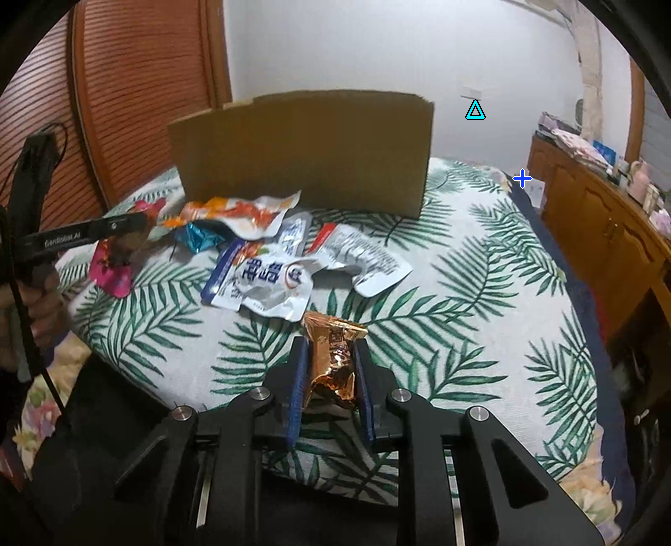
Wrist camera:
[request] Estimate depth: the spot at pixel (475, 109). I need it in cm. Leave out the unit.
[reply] 142.7
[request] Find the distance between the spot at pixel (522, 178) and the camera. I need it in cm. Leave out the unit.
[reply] 142.9
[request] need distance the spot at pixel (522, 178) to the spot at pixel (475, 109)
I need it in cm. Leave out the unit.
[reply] 63.7
